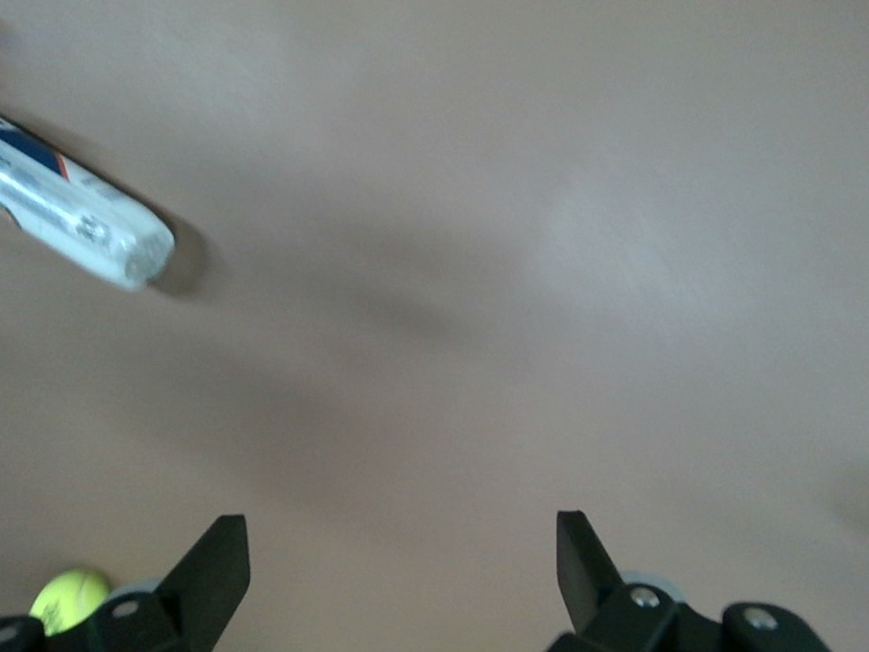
Input: Compute the distance along the gripper's forward axis from the finger tips to the can seen at (82, 219).
Output: approximately 30.2 centimetres
Input: How far do the fingertips need to slide left or right to match up with the can seen at (82, 219)?
Output: 29.2 centimetres left
Input: In the wrist cam view, is the can seen at (82, 219) up or down from where the gripper points, and by how much?
Output: 11.9 centimetres up
